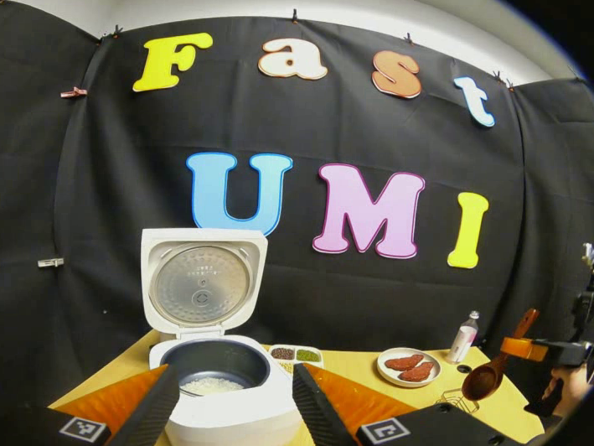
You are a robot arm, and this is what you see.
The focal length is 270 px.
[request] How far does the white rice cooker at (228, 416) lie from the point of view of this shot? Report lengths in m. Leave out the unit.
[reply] 0.259
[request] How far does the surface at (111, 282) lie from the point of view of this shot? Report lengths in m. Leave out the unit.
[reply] 0.738
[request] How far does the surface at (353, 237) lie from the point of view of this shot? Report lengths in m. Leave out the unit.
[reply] 0.808
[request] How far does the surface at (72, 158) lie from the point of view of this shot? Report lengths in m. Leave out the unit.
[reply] 0.675
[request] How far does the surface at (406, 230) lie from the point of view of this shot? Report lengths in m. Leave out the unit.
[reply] 0.820
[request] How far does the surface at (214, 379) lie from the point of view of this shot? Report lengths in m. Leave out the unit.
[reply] 0.476
